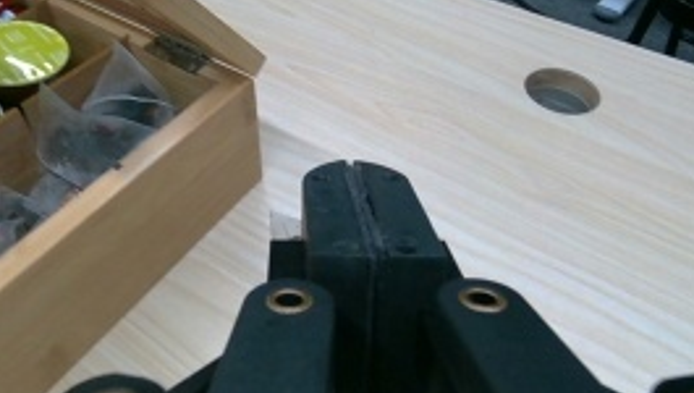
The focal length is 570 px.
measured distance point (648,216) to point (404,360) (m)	0.297
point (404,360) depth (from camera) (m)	0.083
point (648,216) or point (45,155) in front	point (45,155)
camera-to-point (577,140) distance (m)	0.371
